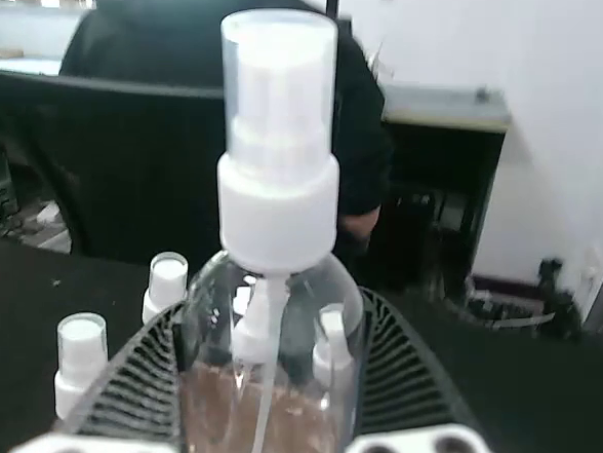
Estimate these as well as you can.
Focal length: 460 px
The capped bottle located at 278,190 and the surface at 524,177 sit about 1623 mm from each other.
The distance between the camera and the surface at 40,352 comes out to 360 mm.
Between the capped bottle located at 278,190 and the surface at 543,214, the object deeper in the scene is the surface at 543,214.
